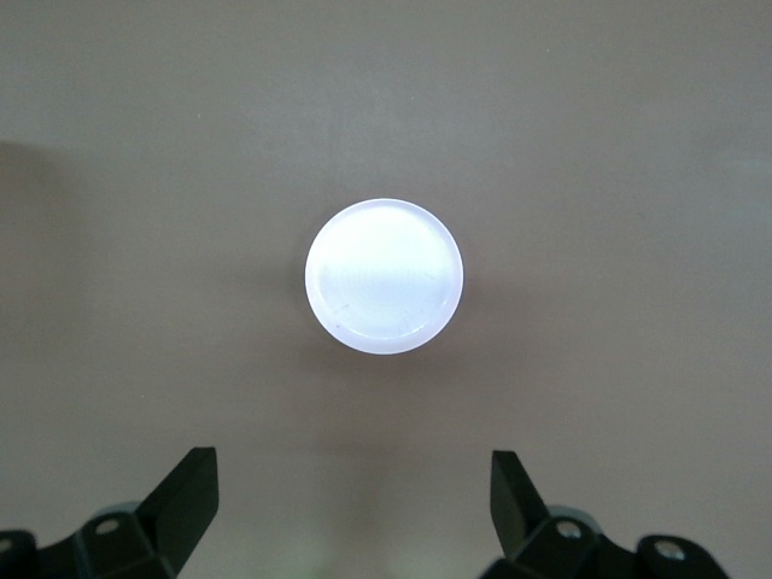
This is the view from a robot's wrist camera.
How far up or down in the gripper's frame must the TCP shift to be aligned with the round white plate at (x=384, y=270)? 3.8cm up
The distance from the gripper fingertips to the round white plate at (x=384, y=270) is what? About 40.5cm
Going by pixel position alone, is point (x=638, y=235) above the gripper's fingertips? Yes
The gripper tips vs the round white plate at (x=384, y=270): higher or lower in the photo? Lower
